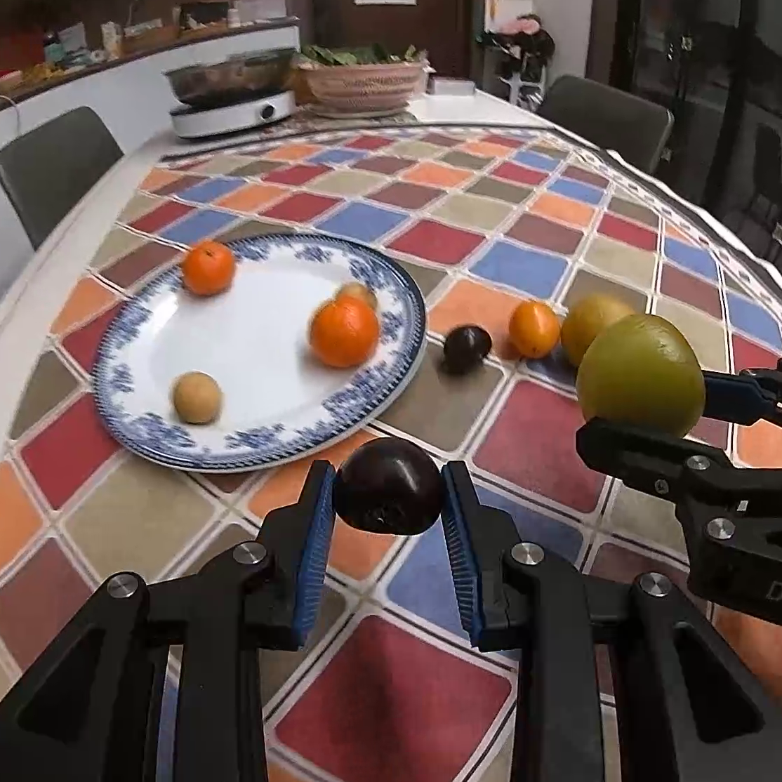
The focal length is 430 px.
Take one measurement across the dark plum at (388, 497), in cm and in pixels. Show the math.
True span ≈ 2.7 cm
Endpoints: (386, 534), (393, 437)
Apparent span = √((393 - 386)² + (534 - 437)²) = 97 px
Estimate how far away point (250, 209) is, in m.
0.415
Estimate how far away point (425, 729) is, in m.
0.117
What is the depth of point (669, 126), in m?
0.560
